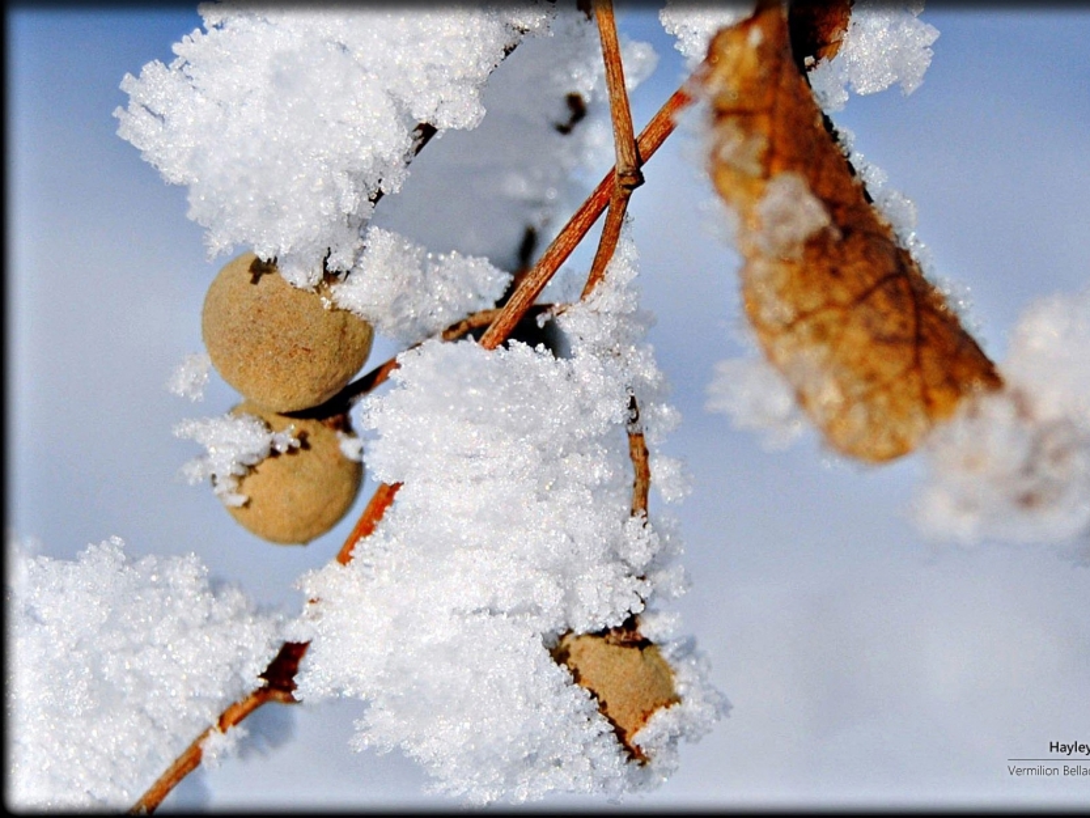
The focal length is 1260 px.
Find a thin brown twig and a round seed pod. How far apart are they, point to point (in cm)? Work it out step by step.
Thin brown twig: pixel (579, 225), depth ≈ 5.9 cm
Round seed pod: pixel (279, 338), depth ≈ 6.3 cm
Difference in the image plane ≈ 1.6 cm
Depth difference = 6.3 − 5.9 = 0.4 cm
Straight-line distance = √(difference in the image plane² + depth difference²) = √(1.6² + 0.4²) = 1.6 cm
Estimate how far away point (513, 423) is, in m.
0.059
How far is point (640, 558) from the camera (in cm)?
6.3
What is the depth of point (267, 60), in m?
0.058
